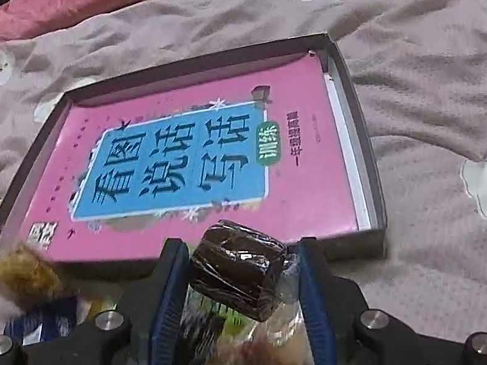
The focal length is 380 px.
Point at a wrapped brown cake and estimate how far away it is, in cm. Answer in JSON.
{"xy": [239, 269], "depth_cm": 11.2}
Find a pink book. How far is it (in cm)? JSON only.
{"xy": [199, 165], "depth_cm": 29.8}
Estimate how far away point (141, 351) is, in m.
0.069
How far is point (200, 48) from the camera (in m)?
0.416
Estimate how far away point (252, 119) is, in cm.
32.3
